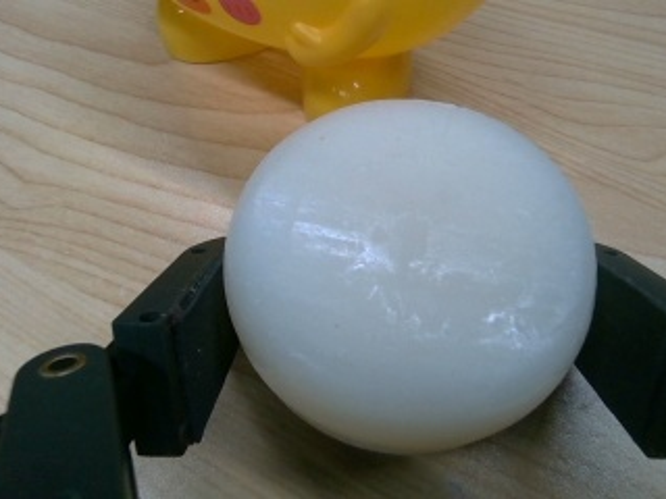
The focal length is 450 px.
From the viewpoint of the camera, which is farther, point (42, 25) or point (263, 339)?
point (42, 25)

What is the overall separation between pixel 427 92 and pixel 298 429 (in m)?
0.105

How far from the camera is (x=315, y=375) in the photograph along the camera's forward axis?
2.51 inches

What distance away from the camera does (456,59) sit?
0.483 feet

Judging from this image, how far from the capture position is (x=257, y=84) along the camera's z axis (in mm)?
146

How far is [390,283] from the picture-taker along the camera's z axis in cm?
6.5

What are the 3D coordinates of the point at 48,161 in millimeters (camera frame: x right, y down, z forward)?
(-81, -25, 134)

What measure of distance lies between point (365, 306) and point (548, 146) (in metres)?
0.094

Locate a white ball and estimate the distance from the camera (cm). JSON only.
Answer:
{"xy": [408, 275], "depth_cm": 6.5}

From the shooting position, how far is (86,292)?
0.370 ft

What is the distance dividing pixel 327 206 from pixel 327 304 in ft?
0.051

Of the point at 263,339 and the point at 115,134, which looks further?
the point at 115,134

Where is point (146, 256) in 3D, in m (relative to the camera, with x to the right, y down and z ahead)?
(-0.047, 0.002, 0.117)

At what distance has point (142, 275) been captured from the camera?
0.375 feet

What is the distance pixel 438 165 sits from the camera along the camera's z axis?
0.072 metres

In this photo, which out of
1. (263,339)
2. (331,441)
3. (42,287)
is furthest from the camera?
(42,287)

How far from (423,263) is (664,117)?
0.117 m

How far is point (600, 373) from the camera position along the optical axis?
0.264ft
